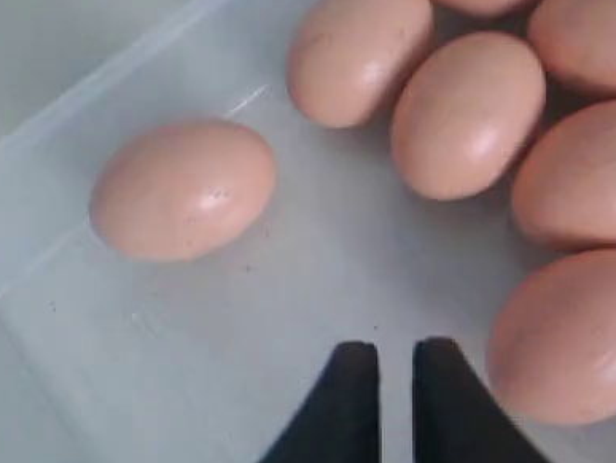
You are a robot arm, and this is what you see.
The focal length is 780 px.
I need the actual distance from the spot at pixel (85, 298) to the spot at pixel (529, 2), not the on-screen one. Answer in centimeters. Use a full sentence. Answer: A string stretched from the spot at pixel (85, 298) to the spot at pixel (529, 2) would measure 17.8 cm.
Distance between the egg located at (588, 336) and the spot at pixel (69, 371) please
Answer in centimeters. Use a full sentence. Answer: The distance of the egg located at (588, 336) from the spot at pixel (69, 371) is about 17.0 cm.
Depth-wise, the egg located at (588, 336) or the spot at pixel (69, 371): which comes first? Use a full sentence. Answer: Between the egg located at (588, 336) and the spot at pixel (69, 371), the one closer to the camera is the egg located at (588, 336).
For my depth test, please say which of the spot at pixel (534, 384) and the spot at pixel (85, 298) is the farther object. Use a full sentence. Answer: Of the spot at pixel (534, 384) and the spot at pixel (85, 298), the one farther from the camera is the spot at pixel (85, 298).
